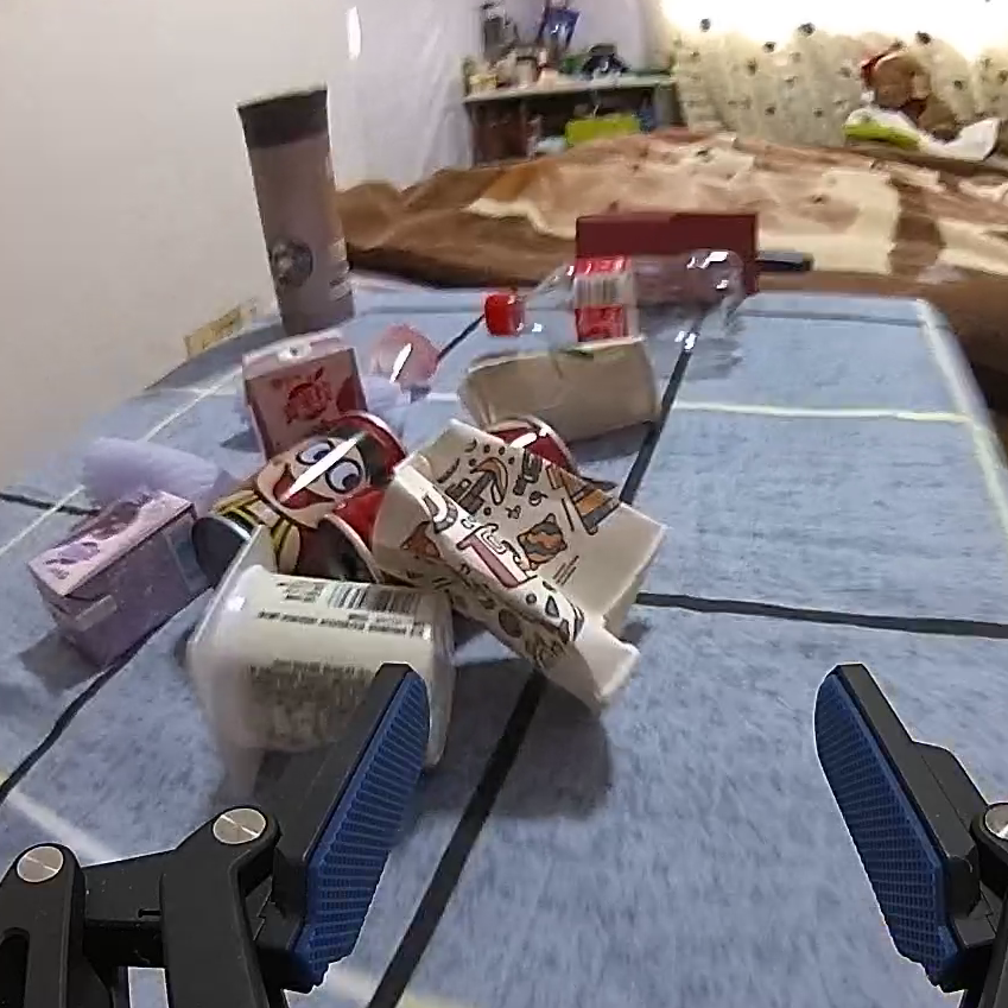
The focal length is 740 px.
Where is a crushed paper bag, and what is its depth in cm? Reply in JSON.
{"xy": [549, 549], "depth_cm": 21.9}
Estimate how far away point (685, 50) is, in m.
2.29
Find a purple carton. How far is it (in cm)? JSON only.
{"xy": [120, 575], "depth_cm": 22.9}
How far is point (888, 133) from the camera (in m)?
2.15
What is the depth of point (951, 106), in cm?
215.8
